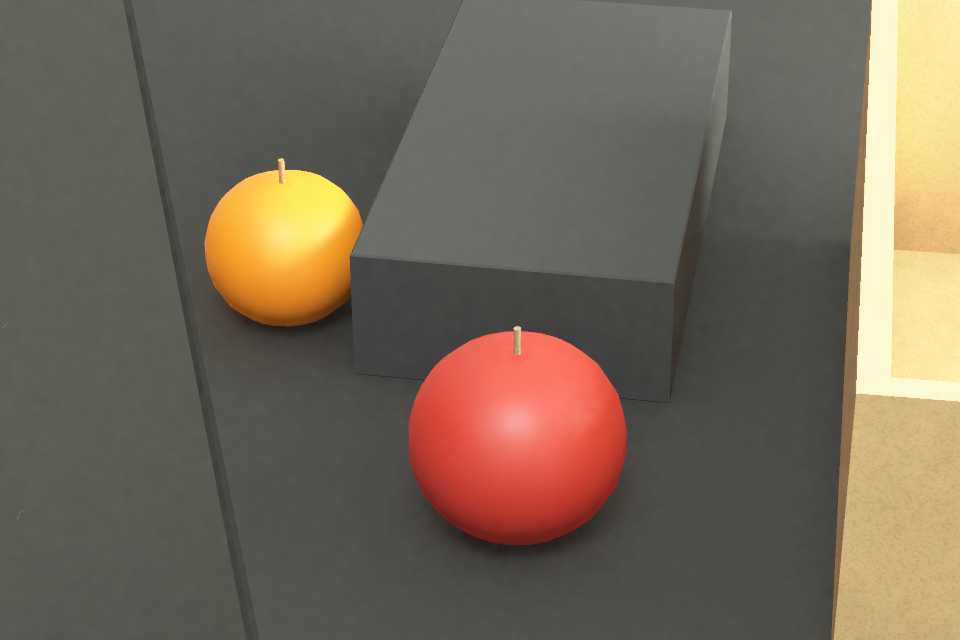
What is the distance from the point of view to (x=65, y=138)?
287.1 cm

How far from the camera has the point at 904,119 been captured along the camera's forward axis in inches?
39.04

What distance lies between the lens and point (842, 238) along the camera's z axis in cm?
103.9

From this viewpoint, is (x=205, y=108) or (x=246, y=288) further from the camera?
(x=205, y=108)

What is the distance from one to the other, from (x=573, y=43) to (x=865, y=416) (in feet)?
1.28

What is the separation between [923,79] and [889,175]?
0.16 m

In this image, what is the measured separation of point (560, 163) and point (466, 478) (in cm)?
20.5

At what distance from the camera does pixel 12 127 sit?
2.90 m

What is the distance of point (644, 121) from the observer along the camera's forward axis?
101.3 cm

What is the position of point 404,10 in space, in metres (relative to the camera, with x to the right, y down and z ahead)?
(-0.039, -0.160, 1.240)

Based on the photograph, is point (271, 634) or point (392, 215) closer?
point (271, 634)

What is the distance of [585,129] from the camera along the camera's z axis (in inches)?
39.65

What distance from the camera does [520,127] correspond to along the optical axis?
100.9 cm

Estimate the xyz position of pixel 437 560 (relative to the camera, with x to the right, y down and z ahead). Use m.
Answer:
(-0.015, 0.085, 0.849)

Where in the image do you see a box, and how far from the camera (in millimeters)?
(549, 189), 963 millimeters

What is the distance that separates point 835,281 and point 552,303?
0.502ft

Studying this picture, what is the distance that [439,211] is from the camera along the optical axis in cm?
94.9

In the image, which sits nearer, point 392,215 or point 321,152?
point 392,215
